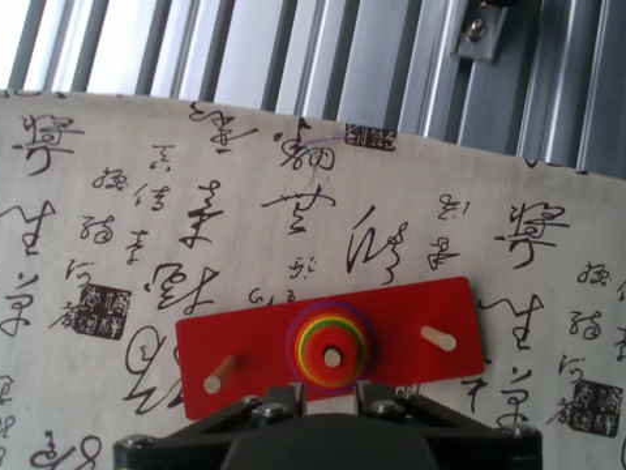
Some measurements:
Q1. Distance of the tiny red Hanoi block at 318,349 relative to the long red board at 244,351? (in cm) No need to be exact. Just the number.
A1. 6

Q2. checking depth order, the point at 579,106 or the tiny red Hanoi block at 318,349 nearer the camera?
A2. tiny red Hanoi block at 318,349

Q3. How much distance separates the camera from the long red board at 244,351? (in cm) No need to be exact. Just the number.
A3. 35

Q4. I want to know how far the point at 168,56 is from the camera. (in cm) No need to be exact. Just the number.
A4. 38

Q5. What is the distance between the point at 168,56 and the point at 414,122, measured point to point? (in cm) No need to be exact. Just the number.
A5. 16

